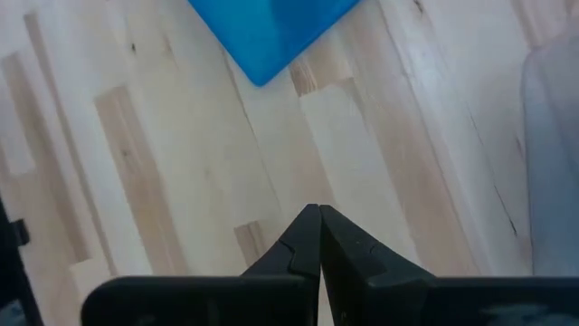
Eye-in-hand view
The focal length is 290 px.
**Question:** How far is the point at column 71, row 91 from where the picture was taken, in mm? Tell me briefly.
**Answer:** Roughly 271 mm.

**Question:** In this picture, how far from the camera is the point at column 465, row 182, in mm? Tell me briefly.
**Answer:** The camera is 206 mm from the point at column 465, row 182.

**Question:** How much distance separates the camera from the point at column 426, row 230, in mm? Tell me briefly.
**Answer:** Somewhere near 213 mm.

**Question:** Which one is farther, camera-wise: the point at column 412, row 267 or the point at column 310, row 52? Tell me briefly.
**Answer:** That would be the point at column 310, row 52.

**Question:** Determine whether the point at column 506, row 302 or the point at column 435, row 247 is closer to the camera. Tell me briefly.
**Answer:** Closer: the point at column 506, row 302

